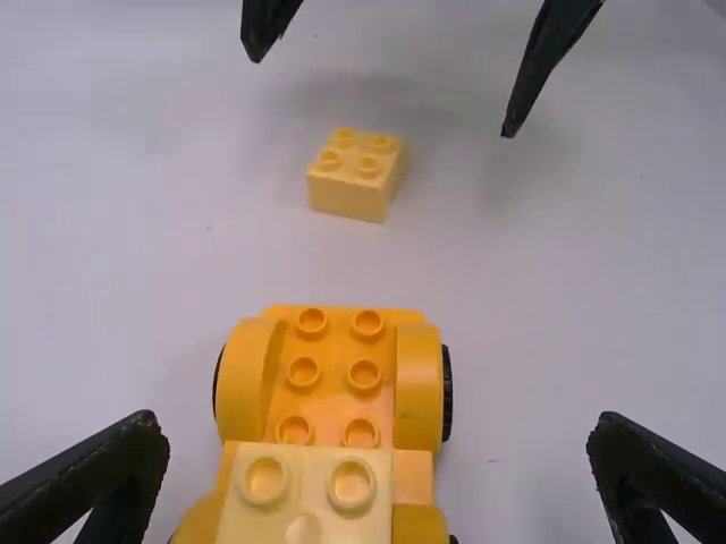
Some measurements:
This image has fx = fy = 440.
<question>What planar nudge makes the fingers point straight at the paler yellow block near x=356, y=172? Roughly is fine.</question>
<answer>To aim the arm at the paler yellow block near x=356, y=172, jog it 7mm left and 33mm up.</answer>
<question>If we only count the gripper's forward direction, how far is the paler yellow block near x=356, y=172 from the fingertips? Roughly is fine.</question>
<answer>In the gripper's forward direction, the gap from the tips to the paler yellow block near x=356, y=172 measures 103mm.</answer>
